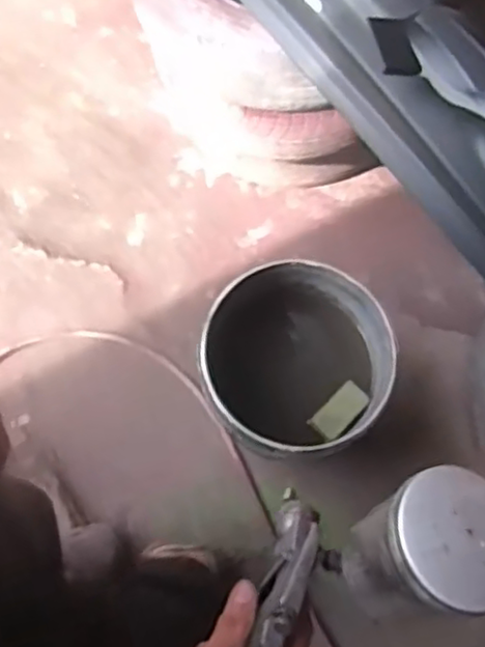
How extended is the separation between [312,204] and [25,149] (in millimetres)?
647

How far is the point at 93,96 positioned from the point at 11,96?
0.611 ft

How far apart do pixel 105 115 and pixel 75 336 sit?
0.51 m

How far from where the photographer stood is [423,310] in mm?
1514

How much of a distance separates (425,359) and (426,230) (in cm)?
27.1

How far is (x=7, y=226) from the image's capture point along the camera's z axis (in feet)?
4.88

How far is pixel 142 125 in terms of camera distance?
1.54m

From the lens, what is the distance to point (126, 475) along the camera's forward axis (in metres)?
1.44

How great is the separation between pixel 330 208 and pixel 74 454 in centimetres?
73.4

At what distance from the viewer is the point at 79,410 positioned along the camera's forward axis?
1.46 meters

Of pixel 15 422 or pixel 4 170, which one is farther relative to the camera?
pixel 4 170

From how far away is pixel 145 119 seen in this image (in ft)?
5.06

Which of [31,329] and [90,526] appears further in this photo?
[31,329]

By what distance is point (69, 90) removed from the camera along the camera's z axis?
157.2cm

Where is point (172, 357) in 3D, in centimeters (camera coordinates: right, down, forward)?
(-14.1, 6.6, 141.7)

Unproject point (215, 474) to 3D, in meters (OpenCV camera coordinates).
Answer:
(-0.054, 0.294, 1.395)

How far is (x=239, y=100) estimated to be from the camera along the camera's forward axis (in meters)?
1.13

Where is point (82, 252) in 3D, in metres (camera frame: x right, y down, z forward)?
(-0.340, -0.153, 1.485)

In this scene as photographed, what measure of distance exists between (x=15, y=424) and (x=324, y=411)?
621 millimetres

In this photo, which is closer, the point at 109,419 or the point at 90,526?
the point at 90,526

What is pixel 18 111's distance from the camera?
61.32 inches
